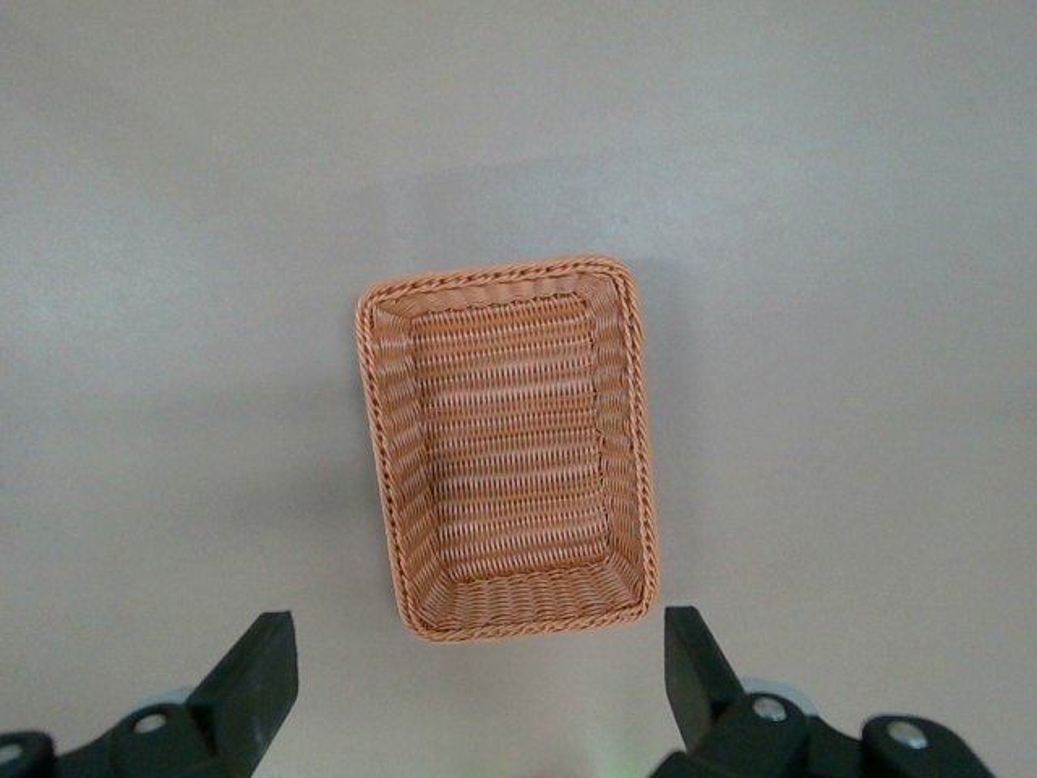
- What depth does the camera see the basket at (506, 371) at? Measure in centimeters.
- Approx. 59.3 centimeters.
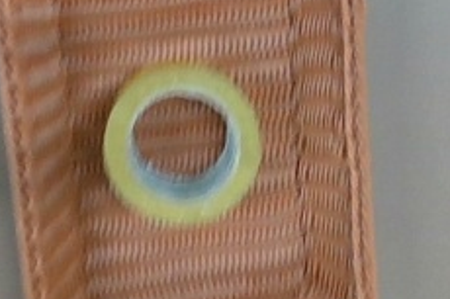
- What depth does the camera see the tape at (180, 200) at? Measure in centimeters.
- Approx. 54.7 centimeters.
